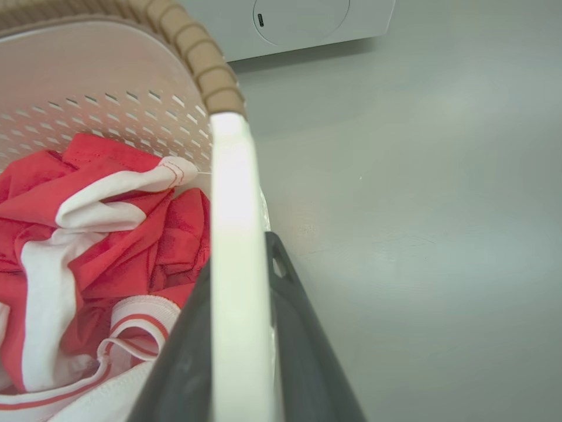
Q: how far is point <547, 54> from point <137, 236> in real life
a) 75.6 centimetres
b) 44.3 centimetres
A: b) 44.3 centimetres
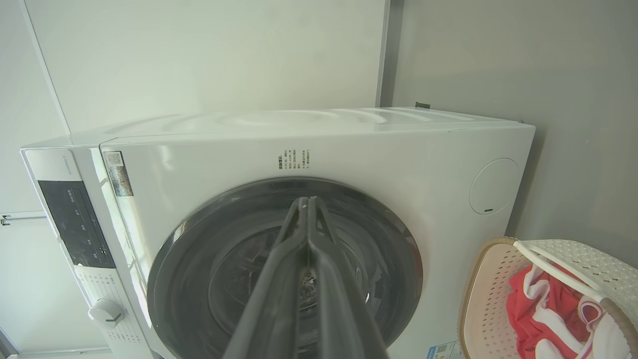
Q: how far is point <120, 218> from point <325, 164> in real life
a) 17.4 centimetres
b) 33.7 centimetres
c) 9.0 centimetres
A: b) 33.7 centimetres
